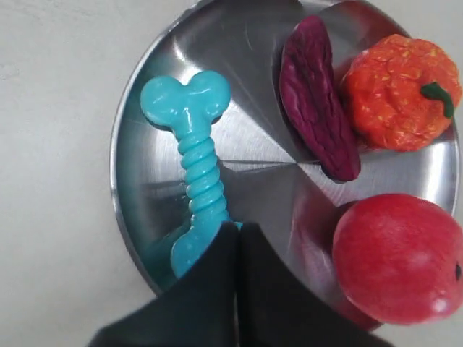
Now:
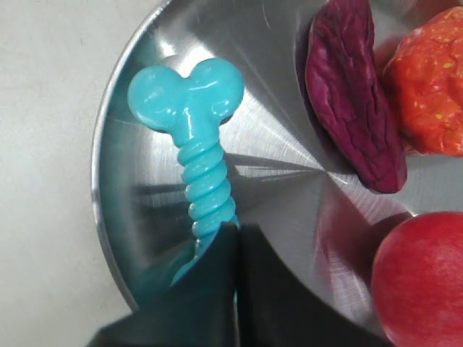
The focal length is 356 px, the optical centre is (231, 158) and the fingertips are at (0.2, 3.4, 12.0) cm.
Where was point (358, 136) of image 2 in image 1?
[320, 134]
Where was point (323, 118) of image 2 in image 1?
[293, 120]
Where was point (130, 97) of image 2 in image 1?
[142, 100]
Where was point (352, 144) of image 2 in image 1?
[316, 141]
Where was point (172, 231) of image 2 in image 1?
[172, 211]
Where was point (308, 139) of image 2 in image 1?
[282, 138]
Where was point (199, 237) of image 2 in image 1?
[194, 212]
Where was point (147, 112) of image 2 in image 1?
[155, 111]
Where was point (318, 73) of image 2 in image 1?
[289, 84]
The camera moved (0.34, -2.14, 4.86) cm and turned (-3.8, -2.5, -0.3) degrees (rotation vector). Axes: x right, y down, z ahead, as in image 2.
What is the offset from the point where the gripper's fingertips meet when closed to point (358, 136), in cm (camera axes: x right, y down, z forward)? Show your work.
In image 1: (320, 134)
Lens distortion: small
Corrected for the turn = (320, 134) rotated by (3.8, 2.5, 0.3) degrees = (338, 110)
Parallax in y = 110 − 136 = -26 px
Pixels from centre = 110 − 158 = -48 px
Depth = (focal length × move down − pixels from centre × move ahead) ÷ parallax = (356 × (-2.14) − (-48) × 4.86) ÷ (-26) = (-761.84 − (-233.28)) ÷ (-26) = -528.56 ÷ (-26) = 20.3 cm
Right of the camera = (x − centre x) × depth ÷ focal length = (358 − 231) × 20.3 ÷ 356 = 7.2 cm
Down from the camera = (y − centre y) × depth ÷ focal length = (136 − 158) × 20.3 ÷ 356 = -1.3 cm
From the fingertips = (right, down, depth) − fingertips = (7.2, -1.3, 20.3) − (0.2, 3.4, 12.0) = (7.0, -4.7, 8.3) cm
Is that point where the fingertips would close? no
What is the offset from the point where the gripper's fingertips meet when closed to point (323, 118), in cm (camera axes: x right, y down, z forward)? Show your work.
In image 1: (293, 120)
Lens distortion: small
Corrected for the turn = (293, 120) rotated by (3.8, 2.5, 0.3) degrees = (310, 96)
Parallax in y = 96 − 118 = -22 px
Pixels from centre = 96 − 158 = -62 px
Depth = (focal length × move down − pixels from centre × move ahead) ÷ parallax = (356 × (-2.14) − (-62) × 4.86) ÷ (-22) = (-761.84 − (-301.32)) ÷ (-22) = -460.52 ÷ (-22) = 20.9 cm
Right of the camera = (x − centre x) × depth ÷ focal length = (323 − 231) × 20.9 ÷ 356 = 5.4 cm
Down from the camera = (y − centre y) × depth ÷ focal length = (118 − 158) × 20.9 ÷ 356 = -2.3 cm
From the fingertips = (right, down, depth) − fingertips = (5.4, -2.3, 20.9) − (0.2, 3.4, 12.0) = (5.2, -5.7, 8.9) cm
Is that point where the fingertips would close? no
